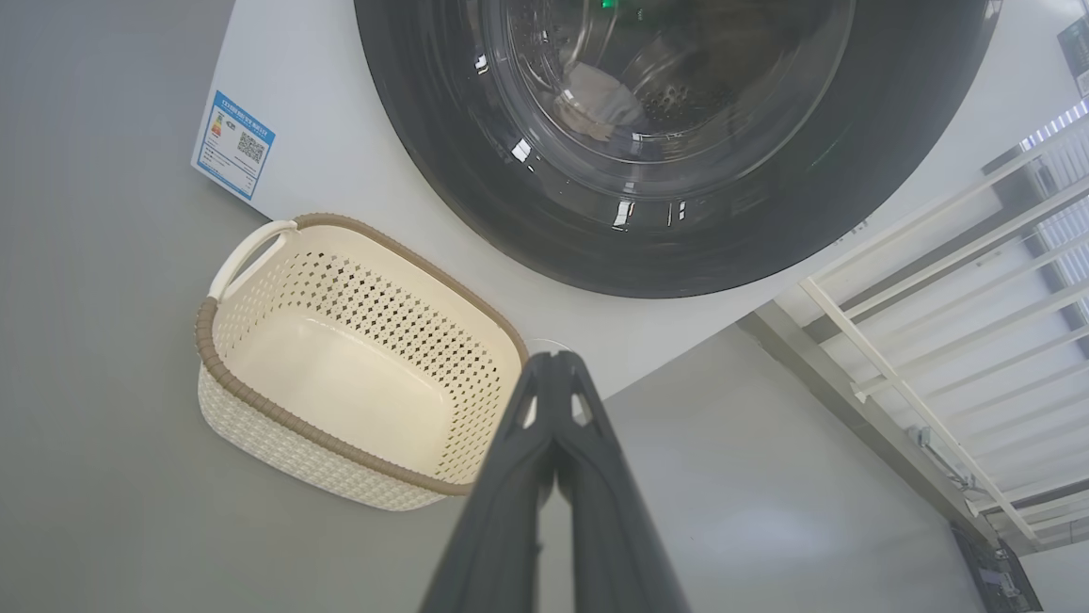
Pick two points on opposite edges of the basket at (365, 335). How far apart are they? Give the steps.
True span ~ 23.0 cm
Opposite edges: (295, 476), (408, 251)
Apparent span = sqrt((408 - 295)**2 + (476 - 251)**2) = 252 px
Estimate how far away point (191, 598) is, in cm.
31.2
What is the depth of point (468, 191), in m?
0.42
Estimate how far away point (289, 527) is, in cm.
38.0
